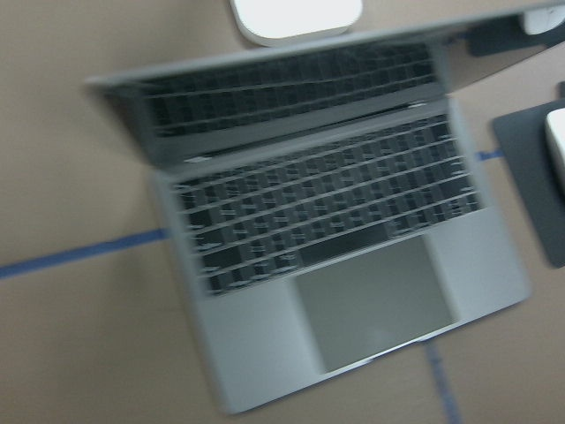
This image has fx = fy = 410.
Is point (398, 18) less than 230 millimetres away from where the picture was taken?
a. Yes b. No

b. No

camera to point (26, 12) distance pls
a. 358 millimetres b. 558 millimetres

a. 358 millimetres

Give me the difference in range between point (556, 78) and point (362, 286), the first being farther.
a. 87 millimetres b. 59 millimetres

a. 87 millimetres

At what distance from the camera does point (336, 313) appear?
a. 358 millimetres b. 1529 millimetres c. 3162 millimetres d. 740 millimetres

a. 358 millimetres

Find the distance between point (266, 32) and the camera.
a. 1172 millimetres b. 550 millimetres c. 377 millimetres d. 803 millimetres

c. 377 millimetres

